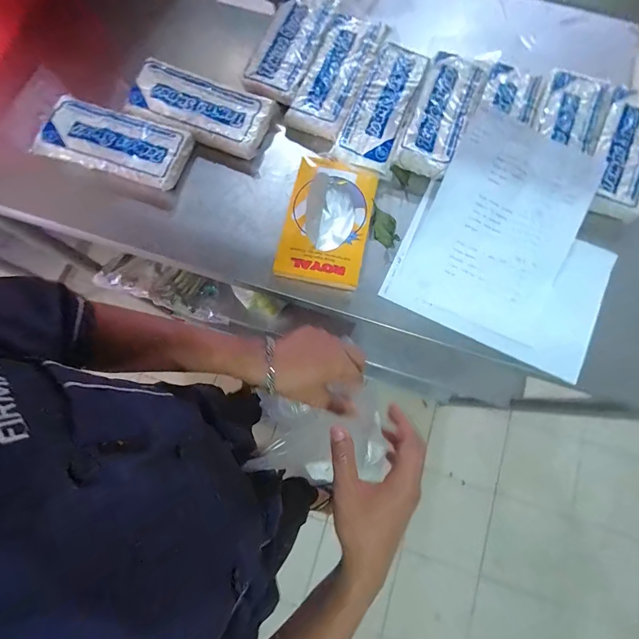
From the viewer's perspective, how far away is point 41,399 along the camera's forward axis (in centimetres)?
21.8

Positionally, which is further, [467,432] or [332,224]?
[467,432]

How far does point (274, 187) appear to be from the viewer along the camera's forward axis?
541 mm

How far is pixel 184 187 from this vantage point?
1.781 feet

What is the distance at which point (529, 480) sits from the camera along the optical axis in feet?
4.878

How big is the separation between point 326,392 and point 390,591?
130.8 cm

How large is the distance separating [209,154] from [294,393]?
0.401 metres

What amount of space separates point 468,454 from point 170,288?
1.264 m

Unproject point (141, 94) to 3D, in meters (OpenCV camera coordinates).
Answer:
(-0.268, -0.339, 0.529)

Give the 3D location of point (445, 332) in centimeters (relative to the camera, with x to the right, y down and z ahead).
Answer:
(18.2, 1.9, 50.6)

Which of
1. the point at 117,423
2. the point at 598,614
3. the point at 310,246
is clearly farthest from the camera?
the point at 598,614

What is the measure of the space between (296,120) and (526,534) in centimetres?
171.5

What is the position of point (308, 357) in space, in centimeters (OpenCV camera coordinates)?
(-1.3, 4.3, 39.6)

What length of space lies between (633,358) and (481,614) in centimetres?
134.3

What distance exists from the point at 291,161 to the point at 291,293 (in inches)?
8.23

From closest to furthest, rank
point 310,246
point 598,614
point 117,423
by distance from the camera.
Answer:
point 117,423, point 310,246, point 598,614

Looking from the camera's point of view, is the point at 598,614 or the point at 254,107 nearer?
the point at 254,107

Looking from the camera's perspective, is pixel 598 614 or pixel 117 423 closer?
pixel 117 423

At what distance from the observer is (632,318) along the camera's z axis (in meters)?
0.572

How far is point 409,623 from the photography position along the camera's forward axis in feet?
4.110

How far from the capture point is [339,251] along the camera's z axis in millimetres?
493

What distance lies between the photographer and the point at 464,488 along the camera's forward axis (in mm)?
1373

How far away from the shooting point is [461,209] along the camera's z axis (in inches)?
20.53
